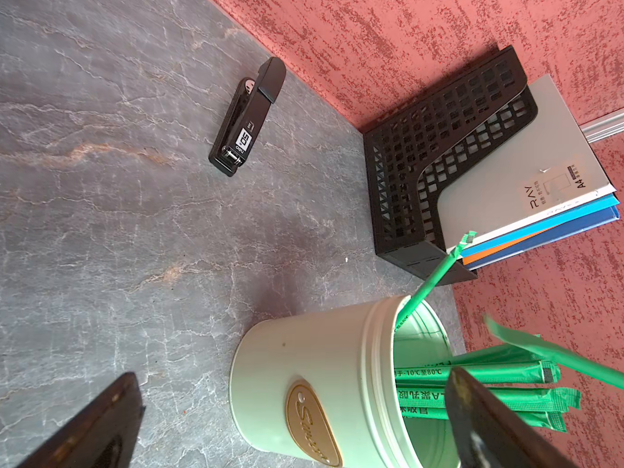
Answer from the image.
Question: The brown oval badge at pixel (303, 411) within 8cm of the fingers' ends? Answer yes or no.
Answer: No

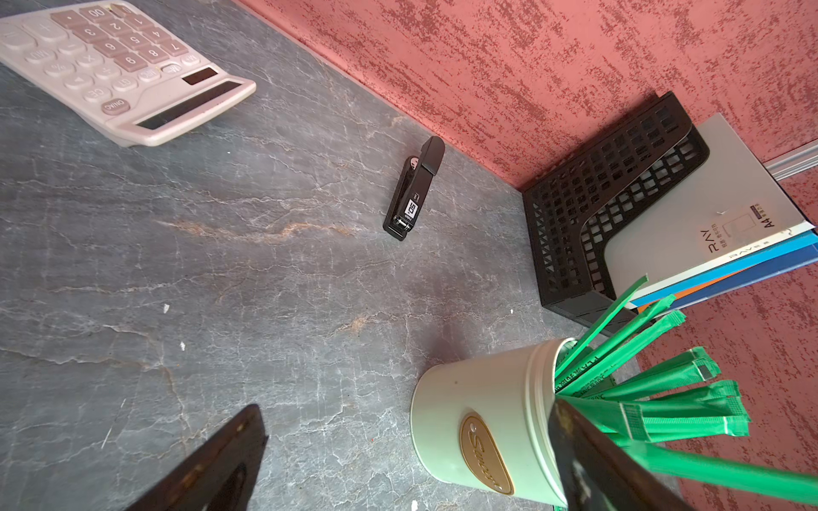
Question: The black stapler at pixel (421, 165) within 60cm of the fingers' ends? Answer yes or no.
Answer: Yes

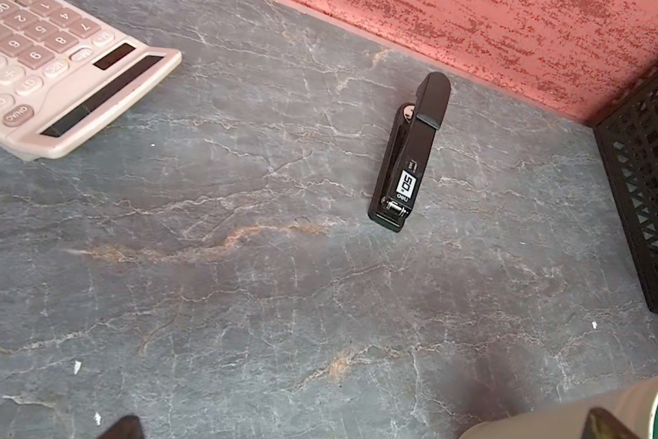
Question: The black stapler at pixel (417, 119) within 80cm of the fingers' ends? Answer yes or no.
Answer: Yes

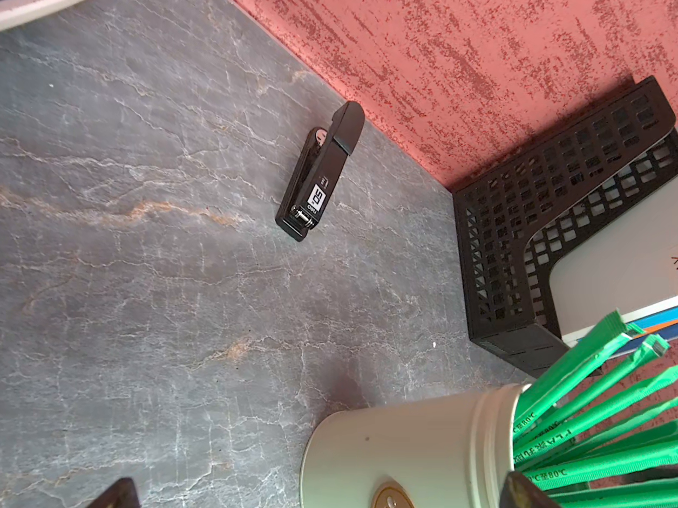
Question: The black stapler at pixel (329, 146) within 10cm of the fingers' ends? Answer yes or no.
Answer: No

